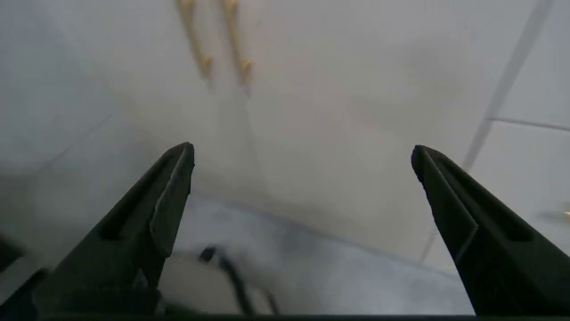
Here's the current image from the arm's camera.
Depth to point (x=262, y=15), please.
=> 36.9 centimetres from the camera.
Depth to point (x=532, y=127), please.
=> 33.3 centimetres from the camera.
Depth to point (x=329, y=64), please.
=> 38.0 centimetres from the camera.
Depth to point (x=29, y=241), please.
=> 66.2 centimetres from the camera.
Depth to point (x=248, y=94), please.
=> 48.0 centimetres from the camera.
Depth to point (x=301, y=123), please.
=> 48.0 centimetres from the camera.
